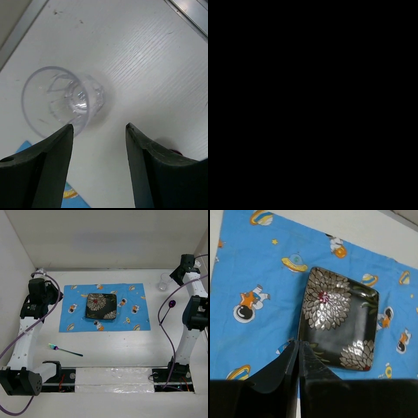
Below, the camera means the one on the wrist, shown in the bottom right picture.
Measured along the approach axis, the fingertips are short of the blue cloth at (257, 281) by 22.3 centimetres.
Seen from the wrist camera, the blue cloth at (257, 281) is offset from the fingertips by 8.5 centimetres left.
